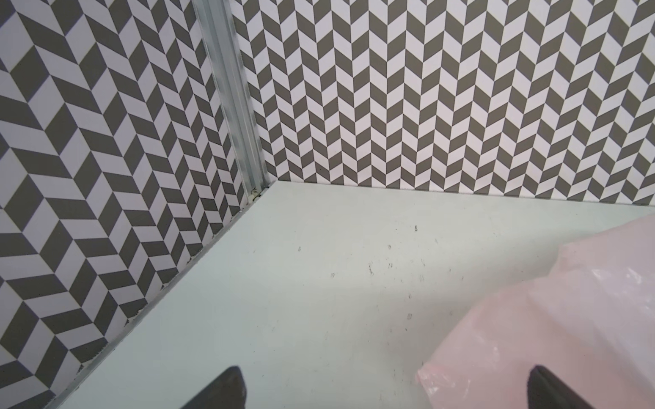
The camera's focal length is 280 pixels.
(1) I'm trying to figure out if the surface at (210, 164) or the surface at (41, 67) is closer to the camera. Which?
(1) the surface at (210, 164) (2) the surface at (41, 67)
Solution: (2) the surface at (41, 67)
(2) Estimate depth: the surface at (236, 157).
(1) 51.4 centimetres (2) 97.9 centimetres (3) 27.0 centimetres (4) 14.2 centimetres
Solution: (1) 51.4 centimetres
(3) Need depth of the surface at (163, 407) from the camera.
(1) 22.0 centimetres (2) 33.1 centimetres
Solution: (1) 22.0 centimetres
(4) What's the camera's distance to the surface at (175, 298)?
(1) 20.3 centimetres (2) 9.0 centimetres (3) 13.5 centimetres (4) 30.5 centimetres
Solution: (4) 30.5 centimetres
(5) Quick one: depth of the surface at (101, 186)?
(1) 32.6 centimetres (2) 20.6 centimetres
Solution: (1) 32.6 centimetres
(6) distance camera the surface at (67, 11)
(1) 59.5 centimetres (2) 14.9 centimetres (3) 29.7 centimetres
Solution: (3) 29.7 centimetres
